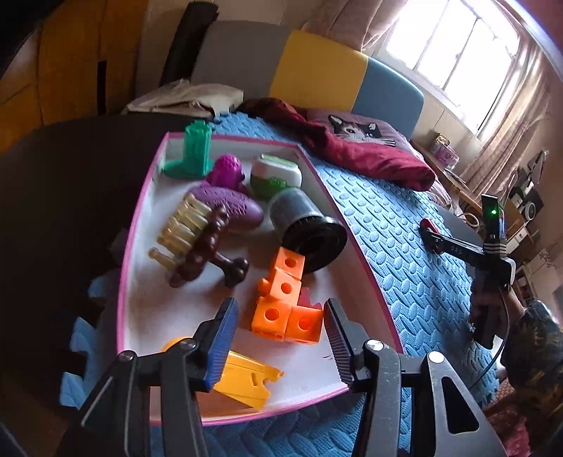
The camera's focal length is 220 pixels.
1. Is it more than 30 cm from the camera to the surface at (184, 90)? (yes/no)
Yes.
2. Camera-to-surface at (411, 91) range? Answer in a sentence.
The depth of the surface at (411, 91) is 73.0 cm.
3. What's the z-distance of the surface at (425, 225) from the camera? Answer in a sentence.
The range from the camera to the surface at (425, 225) is 32.5 cm.
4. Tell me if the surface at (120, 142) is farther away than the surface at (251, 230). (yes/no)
Yes.
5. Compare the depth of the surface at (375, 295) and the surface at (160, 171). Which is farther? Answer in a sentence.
Of the pair the surface at (375, 295) and the surface at (160, 171), the one farther out is the surface at (160, 171).
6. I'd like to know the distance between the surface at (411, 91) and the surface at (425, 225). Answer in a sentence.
The surface at (411, 91) and the surface at (425, 225) are 93.5 cm apart.
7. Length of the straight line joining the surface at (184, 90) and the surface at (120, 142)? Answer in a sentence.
The actual distance between the surface at (184, 90) and the surface at (120, 142) is close to 45.4 cm.
